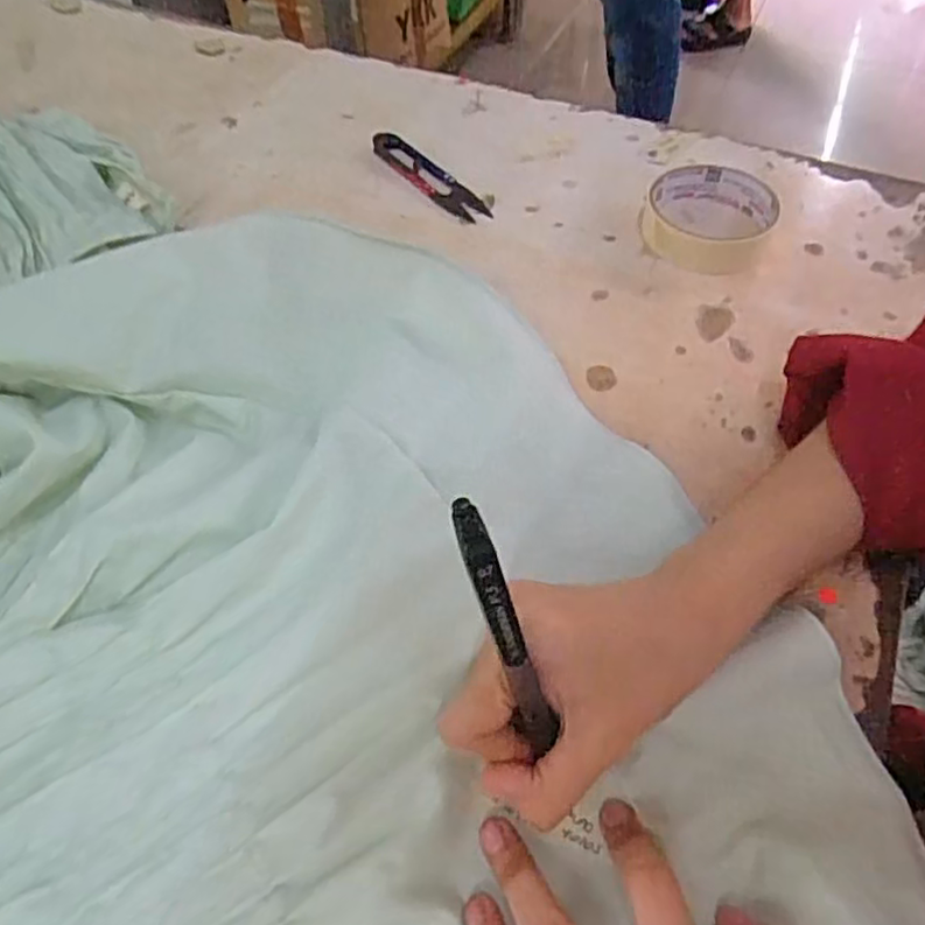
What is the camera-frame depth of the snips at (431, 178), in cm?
52.4
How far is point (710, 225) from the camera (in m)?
0.474
